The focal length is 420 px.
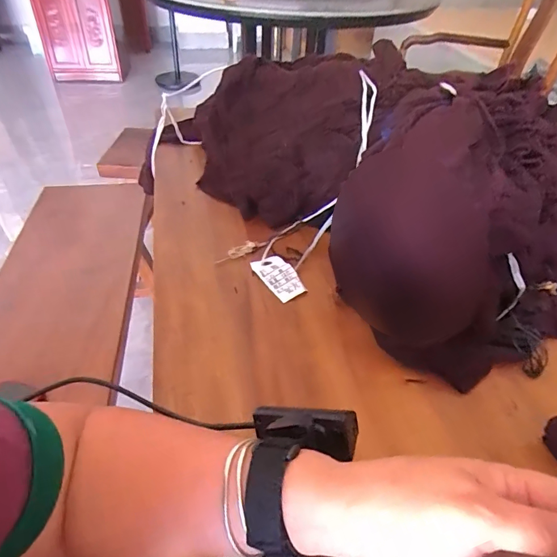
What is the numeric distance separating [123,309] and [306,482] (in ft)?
2.433

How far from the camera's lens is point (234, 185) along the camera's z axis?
60.1cm

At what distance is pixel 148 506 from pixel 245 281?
26.6 cm

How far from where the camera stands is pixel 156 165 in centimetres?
70.0

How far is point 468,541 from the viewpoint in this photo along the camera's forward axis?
0.184 m

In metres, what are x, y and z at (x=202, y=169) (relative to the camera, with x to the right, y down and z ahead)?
(-0.124, -0.177, 0.679)

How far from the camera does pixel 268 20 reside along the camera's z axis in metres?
1.603

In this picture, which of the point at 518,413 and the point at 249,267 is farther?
the point at 249,267

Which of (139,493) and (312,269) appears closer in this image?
(139,493)

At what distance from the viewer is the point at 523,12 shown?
140.9cm

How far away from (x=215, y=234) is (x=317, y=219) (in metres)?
0.134

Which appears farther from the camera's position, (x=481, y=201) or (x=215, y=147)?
(x=215, y=147)

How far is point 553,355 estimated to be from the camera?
409 mm

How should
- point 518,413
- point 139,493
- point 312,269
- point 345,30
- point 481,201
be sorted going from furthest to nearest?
point 345,30, point 312,269, point 481,201, point 518,413, point 139,493

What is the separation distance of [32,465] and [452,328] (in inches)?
14.44

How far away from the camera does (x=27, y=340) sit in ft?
2.849

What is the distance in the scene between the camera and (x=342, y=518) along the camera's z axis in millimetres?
206

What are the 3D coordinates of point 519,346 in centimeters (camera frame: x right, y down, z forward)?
(23.8, 6.8, 41.1)

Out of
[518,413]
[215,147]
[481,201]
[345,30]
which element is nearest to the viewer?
[518,413]

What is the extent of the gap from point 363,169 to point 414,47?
4.613 ft

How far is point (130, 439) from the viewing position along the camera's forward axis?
0.279 m

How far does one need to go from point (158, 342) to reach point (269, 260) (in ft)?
0.554

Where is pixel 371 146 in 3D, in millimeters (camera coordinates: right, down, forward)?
(106, -150, 471)
